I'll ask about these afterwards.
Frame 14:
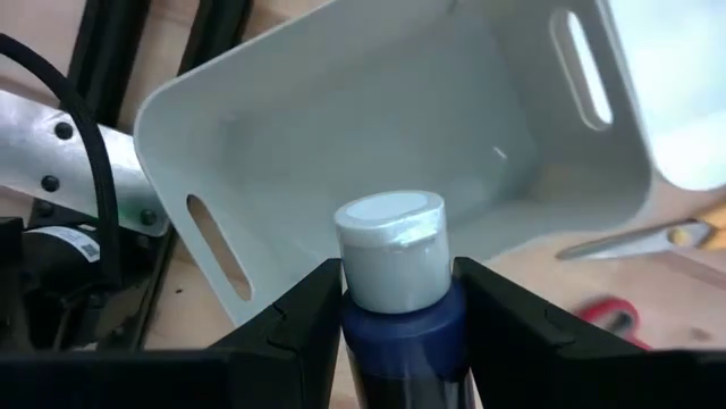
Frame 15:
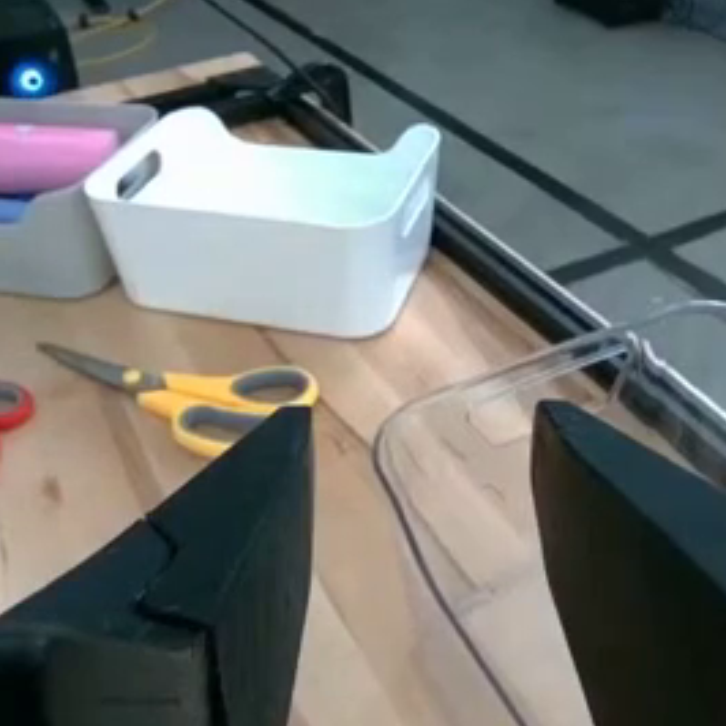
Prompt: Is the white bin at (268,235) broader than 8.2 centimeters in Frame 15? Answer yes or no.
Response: yes

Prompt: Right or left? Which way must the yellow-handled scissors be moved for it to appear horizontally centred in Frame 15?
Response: right

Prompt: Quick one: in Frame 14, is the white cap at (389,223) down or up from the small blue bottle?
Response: up

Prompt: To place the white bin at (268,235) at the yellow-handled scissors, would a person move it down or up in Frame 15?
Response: down

